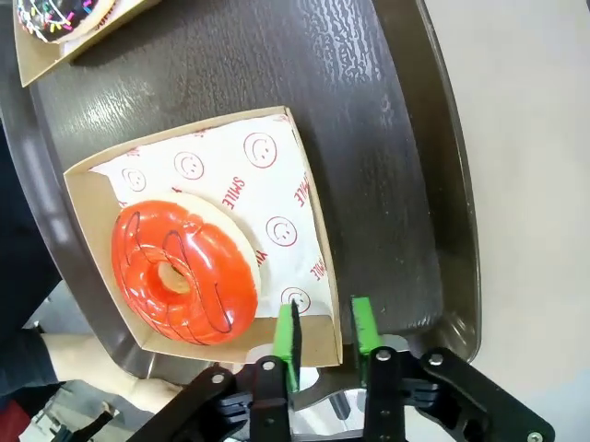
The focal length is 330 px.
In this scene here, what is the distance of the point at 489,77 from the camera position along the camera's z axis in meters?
0.294

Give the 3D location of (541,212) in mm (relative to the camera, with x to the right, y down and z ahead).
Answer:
(306, -17, 334)

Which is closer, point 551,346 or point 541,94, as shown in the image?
point 541,94

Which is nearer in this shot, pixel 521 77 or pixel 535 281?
pixel 521 77

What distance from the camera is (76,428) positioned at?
9.882ft

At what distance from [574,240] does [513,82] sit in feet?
0.742

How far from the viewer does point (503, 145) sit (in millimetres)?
319

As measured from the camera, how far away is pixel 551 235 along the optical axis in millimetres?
340

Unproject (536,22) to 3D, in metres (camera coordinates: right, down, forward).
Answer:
(0.269, -0.226, 0.249)

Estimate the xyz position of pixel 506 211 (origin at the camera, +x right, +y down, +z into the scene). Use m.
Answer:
(0.256, -0.018, 0.347)

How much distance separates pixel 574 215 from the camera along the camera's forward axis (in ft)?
1.052

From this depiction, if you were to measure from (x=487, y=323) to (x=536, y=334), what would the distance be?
0.324 ft

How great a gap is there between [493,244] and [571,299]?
0.596 feet

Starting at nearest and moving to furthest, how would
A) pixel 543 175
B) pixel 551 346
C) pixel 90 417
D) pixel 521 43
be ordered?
pixel 521 43, pixel 543 175, pixel 551 346, pixel 90 417

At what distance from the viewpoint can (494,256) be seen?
1.220 feet

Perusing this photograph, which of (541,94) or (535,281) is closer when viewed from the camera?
(541,94)

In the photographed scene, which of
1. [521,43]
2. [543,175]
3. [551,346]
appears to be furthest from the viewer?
[551,346]

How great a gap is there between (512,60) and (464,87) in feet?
0.228

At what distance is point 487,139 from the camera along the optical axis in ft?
1.056

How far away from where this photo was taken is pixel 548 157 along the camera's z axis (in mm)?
307

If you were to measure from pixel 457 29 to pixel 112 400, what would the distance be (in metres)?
3.838

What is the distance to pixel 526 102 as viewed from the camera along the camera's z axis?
29.1 cm

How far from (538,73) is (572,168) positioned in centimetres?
12.3
